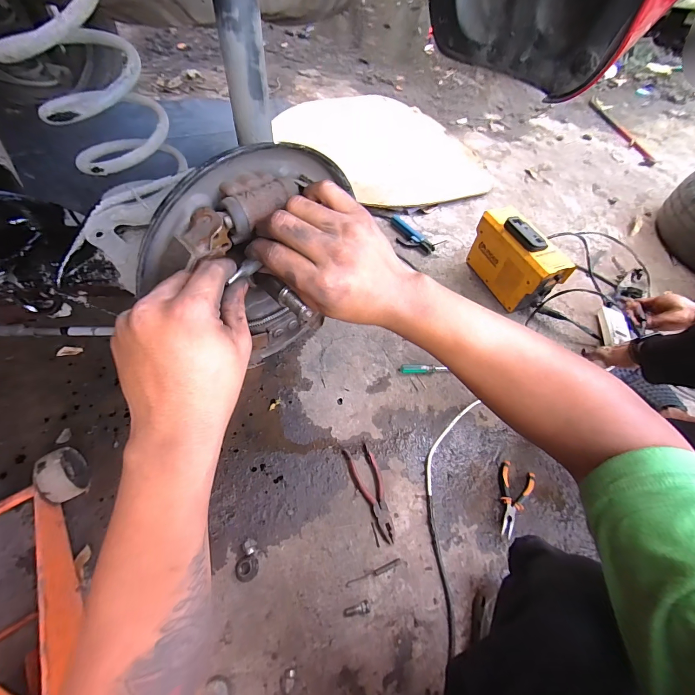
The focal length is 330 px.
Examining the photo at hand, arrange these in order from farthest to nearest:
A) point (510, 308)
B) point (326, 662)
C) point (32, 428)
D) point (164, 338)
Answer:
point (510, 308) > point (32, 428) > point (326, 662) > point (164, 338)

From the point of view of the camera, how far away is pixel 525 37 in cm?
33.2

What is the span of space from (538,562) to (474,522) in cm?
37.8

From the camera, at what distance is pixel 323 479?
2.286 feet

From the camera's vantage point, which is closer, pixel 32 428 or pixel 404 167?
pixel 32 428

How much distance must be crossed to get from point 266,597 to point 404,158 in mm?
1575

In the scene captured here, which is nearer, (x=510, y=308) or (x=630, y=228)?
(x=510, y=308)

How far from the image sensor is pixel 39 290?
311 mm

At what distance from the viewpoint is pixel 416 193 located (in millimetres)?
1286

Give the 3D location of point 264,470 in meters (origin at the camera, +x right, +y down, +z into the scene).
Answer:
(-0.176, 0.262, 0.705)

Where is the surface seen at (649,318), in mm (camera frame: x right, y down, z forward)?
(732, -69, 802)

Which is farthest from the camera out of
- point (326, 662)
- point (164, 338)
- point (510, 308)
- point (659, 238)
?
point (659, 238)

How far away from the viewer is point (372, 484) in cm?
69.2

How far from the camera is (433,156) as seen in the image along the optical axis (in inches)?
57.86

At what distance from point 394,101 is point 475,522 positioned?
1992 mm

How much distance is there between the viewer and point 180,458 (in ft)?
0.649

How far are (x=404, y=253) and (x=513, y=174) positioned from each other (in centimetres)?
69.6

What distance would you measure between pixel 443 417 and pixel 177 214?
0.707 meters

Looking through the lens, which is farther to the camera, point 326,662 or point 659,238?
point 659,238

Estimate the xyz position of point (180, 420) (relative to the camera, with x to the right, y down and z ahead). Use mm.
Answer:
(-100, 44, 199)

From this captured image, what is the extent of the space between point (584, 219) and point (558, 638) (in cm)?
145.6

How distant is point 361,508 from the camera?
67.1 cm

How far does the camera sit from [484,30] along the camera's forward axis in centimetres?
36.0
